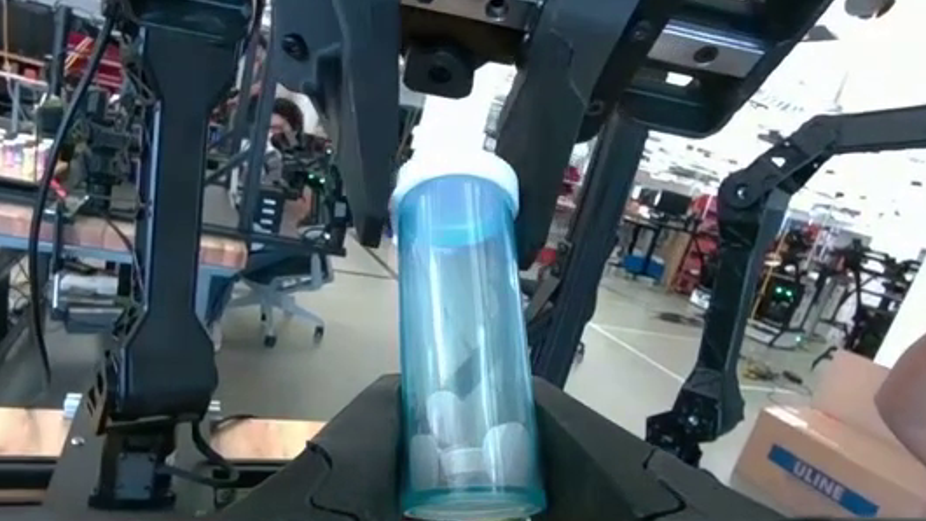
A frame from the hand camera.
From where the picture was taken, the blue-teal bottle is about 9.5 cm away.
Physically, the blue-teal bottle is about 6.9 cm in length.
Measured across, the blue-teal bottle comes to 2.2 cm.
